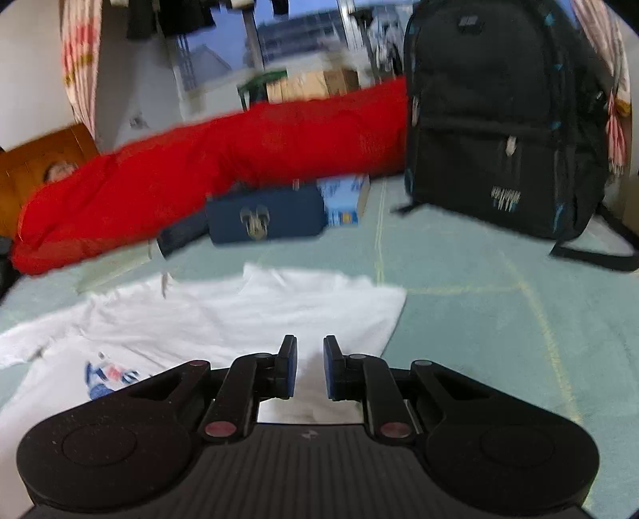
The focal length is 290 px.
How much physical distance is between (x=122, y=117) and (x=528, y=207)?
2.307 meters

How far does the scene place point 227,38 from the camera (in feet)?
6.078

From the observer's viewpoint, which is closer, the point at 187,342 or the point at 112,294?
the point at 187,342

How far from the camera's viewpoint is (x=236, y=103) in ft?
6.918

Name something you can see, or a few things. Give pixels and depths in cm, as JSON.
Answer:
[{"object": "black backpack", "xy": [503, 119], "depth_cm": 29.1}]

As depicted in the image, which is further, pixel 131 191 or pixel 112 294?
pixel 131 191

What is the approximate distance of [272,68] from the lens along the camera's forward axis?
6.402 ft

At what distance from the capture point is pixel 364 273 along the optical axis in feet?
1.049

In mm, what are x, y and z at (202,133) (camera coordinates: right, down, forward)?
(-282, -373, 690)

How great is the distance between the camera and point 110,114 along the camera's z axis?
4.865ft

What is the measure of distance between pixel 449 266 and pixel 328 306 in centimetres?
14.6

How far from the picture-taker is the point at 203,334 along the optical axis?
0.269 metres

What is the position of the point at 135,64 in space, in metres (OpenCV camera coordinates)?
(-1.349, -1.632, 1.590)

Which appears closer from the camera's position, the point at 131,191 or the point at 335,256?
the point at 335,256

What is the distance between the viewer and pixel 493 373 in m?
0.177

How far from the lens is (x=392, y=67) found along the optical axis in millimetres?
1238

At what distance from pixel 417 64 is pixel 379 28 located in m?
1.309

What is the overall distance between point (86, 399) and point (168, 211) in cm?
45.1
